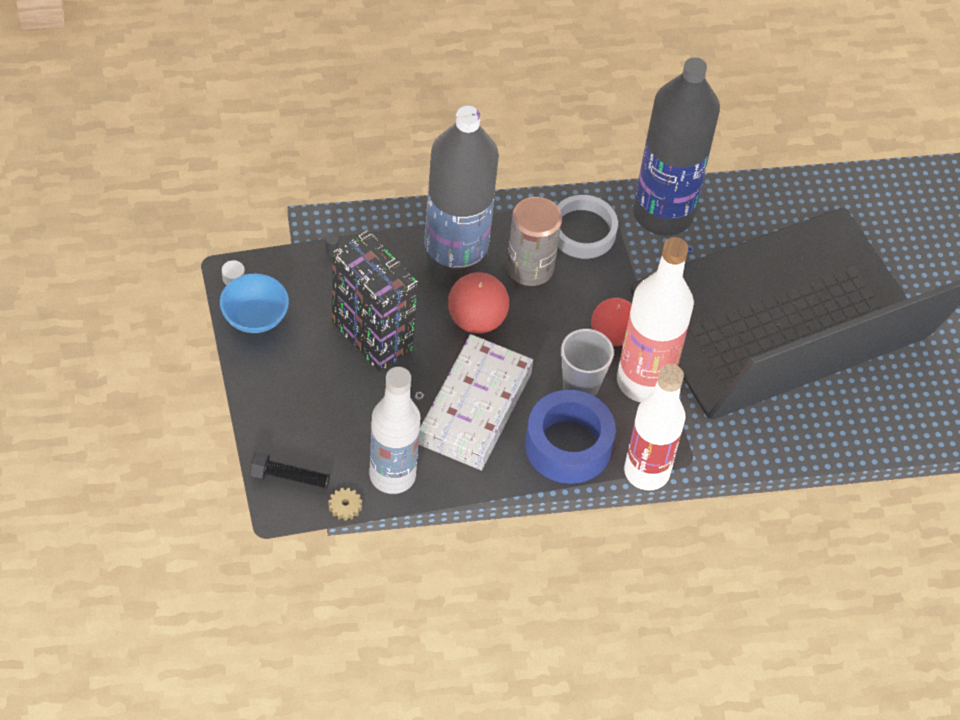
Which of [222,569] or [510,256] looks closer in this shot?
[510,256]

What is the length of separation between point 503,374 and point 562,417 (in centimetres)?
9.6

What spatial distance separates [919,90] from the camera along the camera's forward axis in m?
4.23

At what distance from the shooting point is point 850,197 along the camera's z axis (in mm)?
3166

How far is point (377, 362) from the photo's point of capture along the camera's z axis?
115.77 inches

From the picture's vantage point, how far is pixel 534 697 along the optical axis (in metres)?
3.49

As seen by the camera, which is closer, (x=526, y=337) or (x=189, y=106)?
(x=526, y=337)

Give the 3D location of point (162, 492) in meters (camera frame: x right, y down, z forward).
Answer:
(-0.521, 0.218, 3.650)

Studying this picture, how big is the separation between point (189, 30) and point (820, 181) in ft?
4.90

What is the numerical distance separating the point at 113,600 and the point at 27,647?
153 millimetres

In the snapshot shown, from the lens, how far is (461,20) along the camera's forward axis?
4.25m

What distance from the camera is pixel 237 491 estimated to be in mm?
3660

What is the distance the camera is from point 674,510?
12.114 ft

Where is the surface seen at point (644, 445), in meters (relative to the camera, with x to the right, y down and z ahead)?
(0.207, 0.108, 2.799)

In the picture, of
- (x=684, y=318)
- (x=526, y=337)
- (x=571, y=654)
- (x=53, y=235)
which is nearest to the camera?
(x=684, y=318)

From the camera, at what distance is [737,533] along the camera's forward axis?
3676 mm

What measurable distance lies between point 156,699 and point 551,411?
93.6cm
